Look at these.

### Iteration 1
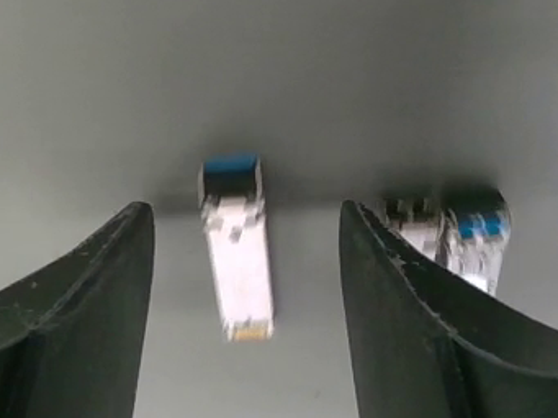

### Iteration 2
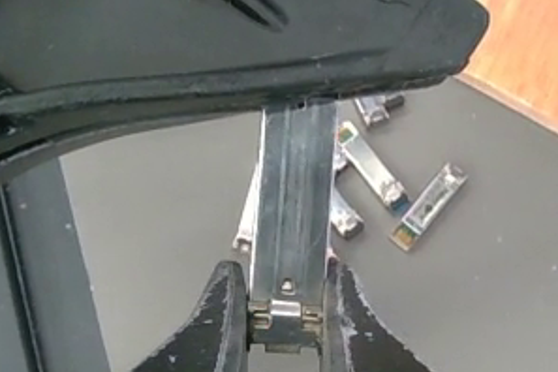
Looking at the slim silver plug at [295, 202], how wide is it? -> 1.3 centimetres
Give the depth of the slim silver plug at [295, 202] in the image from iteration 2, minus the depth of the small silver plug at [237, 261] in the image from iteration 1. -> -3.1 centimetres
